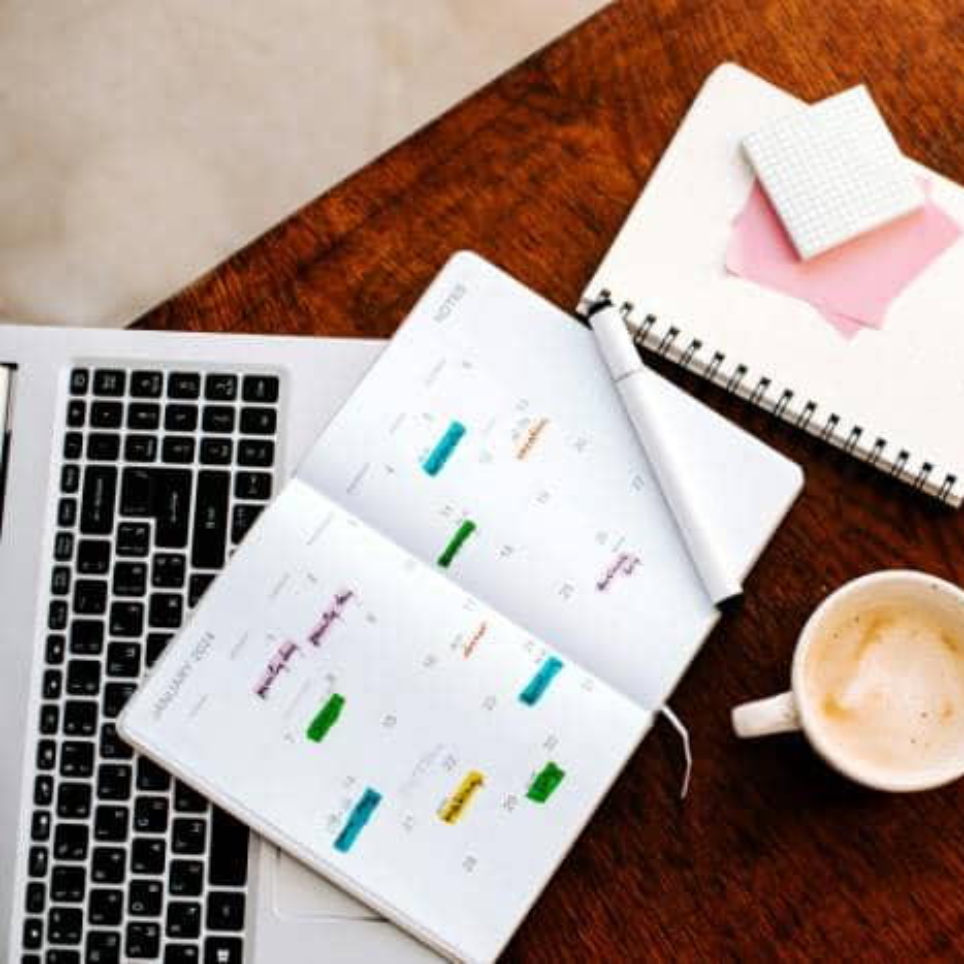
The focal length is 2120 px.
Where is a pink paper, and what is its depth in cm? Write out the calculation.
Pixel: (843, 267)
Endpoints: (727, 261), (942, 252)
Size in pixels = √((942 − 727)² + (261 − 252)²) = 215 px
Actual size ≈ 10.2 cm
Distance from the camera = focal length × actual size / size in pixels = 2120 × 10.2 / 215 = 100.6 cm
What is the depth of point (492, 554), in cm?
97.5
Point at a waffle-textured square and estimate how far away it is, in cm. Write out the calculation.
Pixel: (832, 172)
Endpoints: (744, 141), (921, 203)
Size in pixels = √((921 − 744)² + (203 − 141)²) = 188 px
Actual size ≈ 9.0 cm
Distance from the camera = focal length × actual size / size in pixels = 2120 × 9.0 / 188 = 101.5 cm
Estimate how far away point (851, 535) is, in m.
1.00
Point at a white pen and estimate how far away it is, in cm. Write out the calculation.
Pixel: (659, 446)
Endpoints: (597, 302), (723, 599)
Size in pixels = √((723 − 597)² + (599 − 302)²) = 323 px
Actual size ≈ 14.9 cm
Distance from the camera = focal length × actual size / size in pixels = 2120 × 14.9 / 323 = 97.8 cm
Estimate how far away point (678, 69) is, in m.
1.03
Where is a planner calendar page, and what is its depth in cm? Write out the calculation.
Pixel: (525, 477)
Endpoints: (397, 333), (690, 659)
Size in pixels = √((690 − 397)² + (659 − 333)²) = 438 px
Actual size ≈ 20.2 cm
Distance from the camera = focal length × actual size / size in pixels = 2120 × 20.2 / 438 = 97.8 cm
